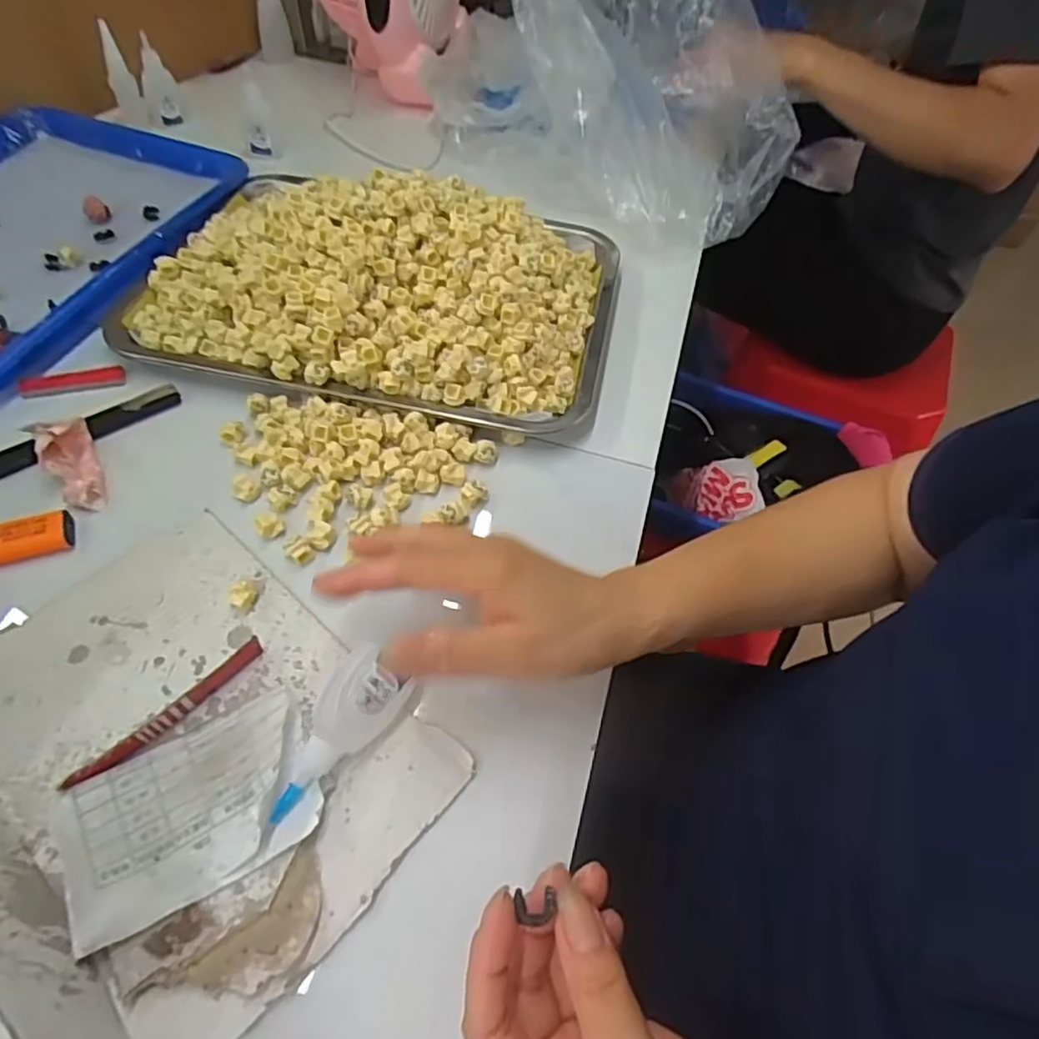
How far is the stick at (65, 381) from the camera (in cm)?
45.5
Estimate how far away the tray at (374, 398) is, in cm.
49.9
